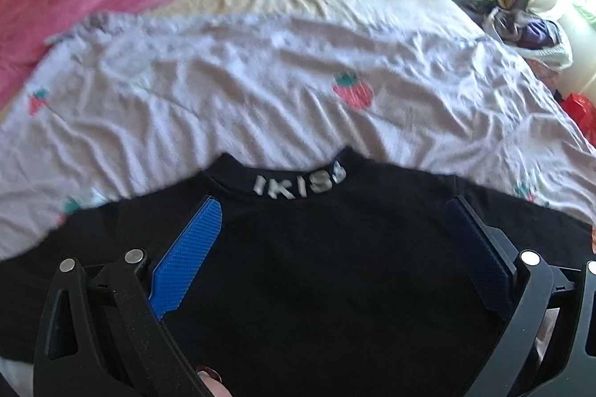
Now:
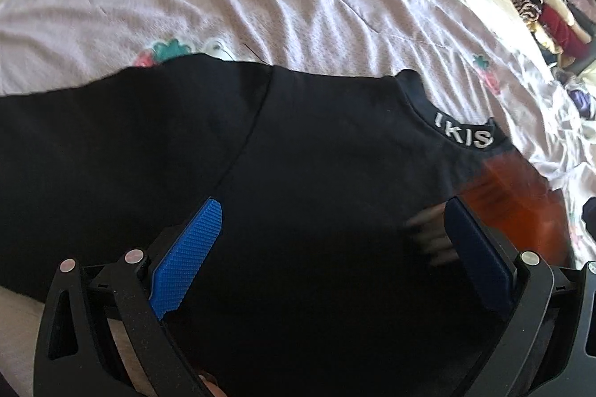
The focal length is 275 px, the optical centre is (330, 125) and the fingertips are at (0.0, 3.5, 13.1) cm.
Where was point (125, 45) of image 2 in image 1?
[50, 209]
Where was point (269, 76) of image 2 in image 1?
[116, 211]
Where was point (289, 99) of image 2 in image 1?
[130, 220]
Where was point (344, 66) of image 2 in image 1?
[177, 169]
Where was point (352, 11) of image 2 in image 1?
[183, 110]
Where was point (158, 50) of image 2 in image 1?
[66, 208]
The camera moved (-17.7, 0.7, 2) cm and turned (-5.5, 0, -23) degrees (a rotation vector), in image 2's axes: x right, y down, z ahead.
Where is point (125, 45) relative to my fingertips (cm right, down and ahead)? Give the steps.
Match in image 1: (50, 209)
Lens distortion: too large to triangulate
Depth by eye ≈ 15.7 cm
Right of the camera ≈ -15.3 cm
Down from the camera ≈ -5.9 cm
Offset = (right, down, depth) - fingertips = (-15.3, -5.9, 15.7) - (0.0, 3.5, 13.1) = (-15.3, -9.4, 2.6) cm
Would the fingertips close on that exact spot? no
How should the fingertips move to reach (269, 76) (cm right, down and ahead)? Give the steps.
Match in image 1: (116, 211)
Lens distortion: too large to triangulate
Depth by eye ≈ 17.8 cm
Right of the camera ≈ -4.1 cm
Down from the camera ≈ -3.2 cm
Offset = (right, down, depth) - fingertips = (-4.1, -3.2, 17.8) - (0.0, 3.5, 13.1) = (-4.1, -6.7, 4.7) cm
Would the fingertips close on that exact spot? no
